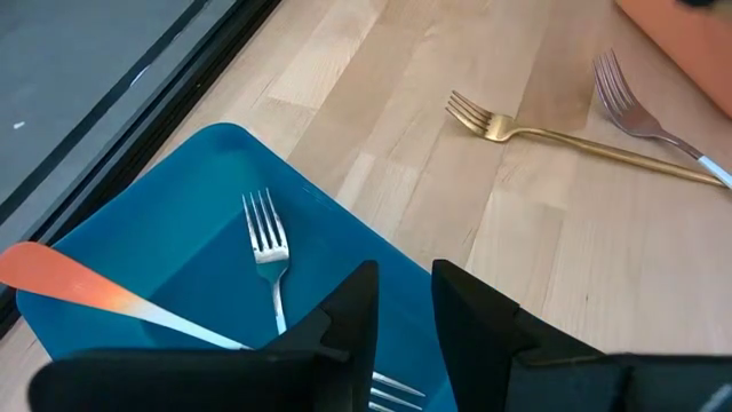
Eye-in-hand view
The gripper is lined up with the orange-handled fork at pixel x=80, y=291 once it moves 0.143 m to the left and 0.038 m down.
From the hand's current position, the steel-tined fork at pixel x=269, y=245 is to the left.
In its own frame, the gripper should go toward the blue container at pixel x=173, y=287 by 0.132 m to the left and 0.068 m down.
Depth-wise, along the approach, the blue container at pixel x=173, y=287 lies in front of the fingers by 0.101 m.
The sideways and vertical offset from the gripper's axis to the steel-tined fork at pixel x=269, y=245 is 0.073 m to the left and 0.045 m down.
